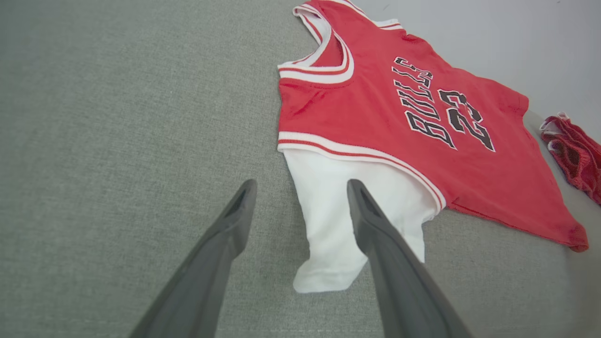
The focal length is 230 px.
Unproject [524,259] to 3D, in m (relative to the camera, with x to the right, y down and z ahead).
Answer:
(0.230, 0.099, 0.221)

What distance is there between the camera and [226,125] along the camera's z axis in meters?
0.166

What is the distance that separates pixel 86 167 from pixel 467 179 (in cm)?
31.1

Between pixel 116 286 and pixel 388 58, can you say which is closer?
pixel 116 286

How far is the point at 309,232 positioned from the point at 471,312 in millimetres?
158

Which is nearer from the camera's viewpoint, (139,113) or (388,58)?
(139,113)

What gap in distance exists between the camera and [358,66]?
25.4 cm

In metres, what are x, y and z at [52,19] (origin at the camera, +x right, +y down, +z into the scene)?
(-0.195, -0.113, 0.166)

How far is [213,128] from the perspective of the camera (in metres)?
0.162

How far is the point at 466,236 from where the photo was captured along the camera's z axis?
8.01 inches

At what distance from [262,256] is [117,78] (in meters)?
0.157

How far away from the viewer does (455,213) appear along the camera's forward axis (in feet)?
0.681

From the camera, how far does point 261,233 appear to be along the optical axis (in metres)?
0.145

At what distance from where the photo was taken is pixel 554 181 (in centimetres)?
31.1

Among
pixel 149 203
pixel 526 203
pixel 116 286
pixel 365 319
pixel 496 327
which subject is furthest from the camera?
pixel 526 203

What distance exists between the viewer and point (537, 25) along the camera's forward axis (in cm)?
53.9

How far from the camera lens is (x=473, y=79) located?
1.227 ft

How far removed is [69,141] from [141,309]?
104 millimetres

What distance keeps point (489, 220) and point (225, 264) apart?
26.3cm

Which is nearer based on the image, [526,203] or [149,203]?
[149,203]

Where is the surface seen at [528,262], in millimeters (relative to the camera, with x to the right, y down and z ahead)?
(237, 103, 222)

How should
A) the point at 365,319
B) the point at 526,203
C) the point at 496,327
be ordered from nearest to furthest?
the point at 365,319 → the point at 496,327 → the point at 526,203

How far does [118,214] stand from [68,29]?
159 millimetres
